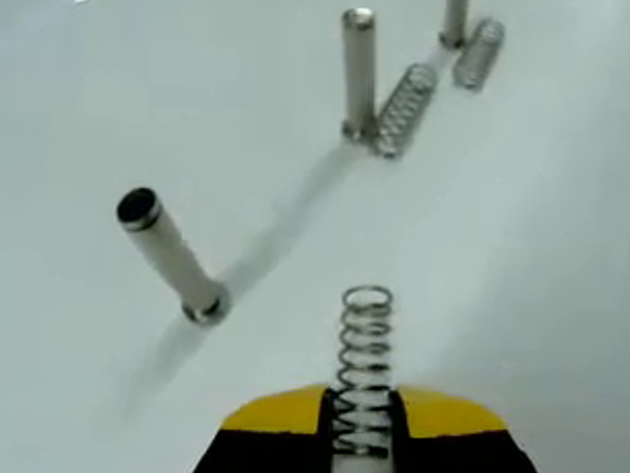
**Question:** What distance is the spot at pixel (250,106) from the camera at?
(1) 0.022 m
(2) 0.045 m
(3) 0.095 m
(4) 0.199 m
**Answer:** 4

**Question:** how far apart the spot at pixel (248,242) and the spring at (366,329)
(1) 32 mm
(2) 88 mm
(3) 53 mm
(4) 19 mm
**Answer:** 3

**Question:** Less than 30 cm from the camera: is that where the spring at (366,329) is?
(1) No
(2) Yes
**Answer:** 2

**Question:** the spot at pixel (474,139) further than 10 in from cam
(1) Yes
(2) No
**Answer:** 2

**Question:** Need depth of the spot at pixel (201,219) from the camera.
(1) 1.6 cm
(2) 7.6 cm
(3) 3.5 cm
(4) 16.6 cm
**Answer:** 4

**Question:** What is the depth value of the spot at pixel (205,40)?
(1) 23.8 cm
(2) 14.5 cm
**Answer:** 1

